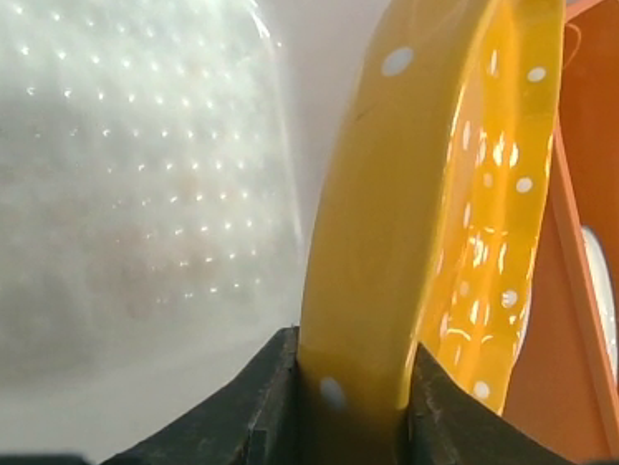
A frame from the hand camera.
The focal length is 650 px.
Is distance camera to pixel x=27, y=323 smaller than 20 inches? Answer: yep
Pixel x=272, y=119: more than 40 inches from the lens or not? Answer: nope
I need to know if pixel x=563, y=197 is closer than 6 inches to the camera. Answer: nope
Does pixel x=187, y=340 or pixel x=25, y=158 sit farther from the camera? Answer: pixel x=187, y=340
distance camera pixel x=67, y=399
Report lengths in inches. Number only. Answer: 11.6
